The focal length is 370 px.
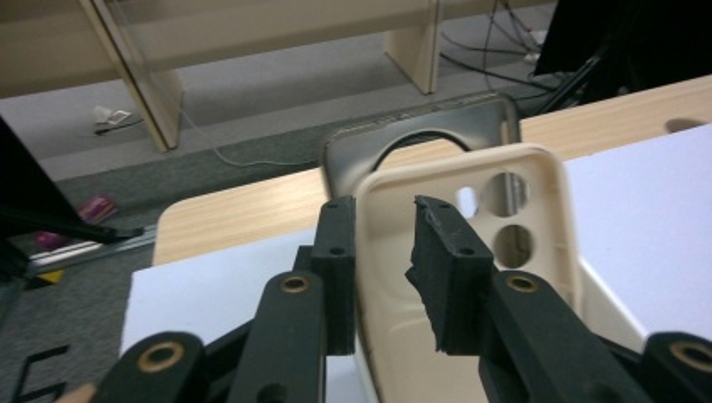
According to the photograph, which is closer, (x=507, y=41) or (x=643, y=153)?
(x=643, y=153)

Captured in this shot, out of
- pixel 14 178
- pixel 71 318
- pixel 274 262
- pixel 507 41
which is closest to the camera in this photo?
pixel 274 262

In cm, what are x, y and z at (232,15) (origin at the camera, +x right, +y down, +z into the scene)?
(-44.2, -66.8, 130.0)

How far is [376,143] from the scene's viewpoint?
0.133 metres

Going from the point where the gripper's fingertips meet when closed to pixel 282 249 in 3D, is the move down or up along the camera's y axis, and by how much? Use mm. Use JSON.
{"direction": "down", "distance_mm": 29}

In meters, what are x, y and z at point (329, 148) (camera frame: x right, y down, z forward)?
(-0.009, -0.019, 0.127)

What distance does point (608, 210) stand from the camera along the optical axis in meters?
0.291

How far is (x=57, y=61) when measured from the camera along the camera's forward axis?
4.079 feet

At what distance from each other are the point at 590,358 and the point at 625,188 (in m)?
0.322

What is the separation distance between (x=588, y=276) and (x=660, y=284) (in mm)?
155

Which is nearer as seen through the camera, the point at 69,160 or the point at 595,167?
the point at 595,167

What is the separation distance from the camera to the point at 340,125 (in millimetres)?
1614

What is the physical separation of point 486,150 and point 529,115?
5.163ft

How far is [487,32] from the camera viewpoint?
2.045 metres

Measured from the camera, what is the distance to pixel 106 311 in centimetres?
103.8

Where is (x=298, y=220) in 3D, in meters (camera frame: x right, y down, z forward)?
(-0.053, 0.017, 0.333)

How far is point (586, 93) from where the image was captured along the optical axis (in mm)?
1316

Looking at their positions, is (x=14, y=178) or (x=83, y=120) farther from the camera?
(x=83, y=120)

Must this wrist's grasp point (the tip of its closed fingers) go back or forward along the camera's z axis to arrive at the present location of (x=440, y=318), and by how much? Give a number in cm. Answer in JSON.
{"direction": "back", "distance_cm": 3.3}

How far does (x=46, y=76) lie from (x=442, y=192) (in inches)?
64.93

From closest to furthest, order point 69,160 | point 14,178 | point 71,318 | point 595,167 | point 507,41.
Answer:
point 595,167
point 14,178
point 71,318
point 69,160
point 507,41

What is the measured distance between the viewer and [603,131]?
15.58 inches

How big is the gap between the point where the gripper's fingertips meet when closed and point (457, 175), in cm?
3.5

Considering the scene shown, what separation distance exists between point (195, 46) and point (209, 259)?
131.6 cm

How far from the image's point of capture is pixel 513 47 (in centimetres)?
198.0

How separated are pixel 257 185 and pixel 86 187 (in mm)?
1428

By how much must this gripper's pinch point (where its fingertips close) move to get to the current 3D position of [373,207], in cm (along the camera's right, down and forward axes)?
(-0.4, -0.6, 0.9)
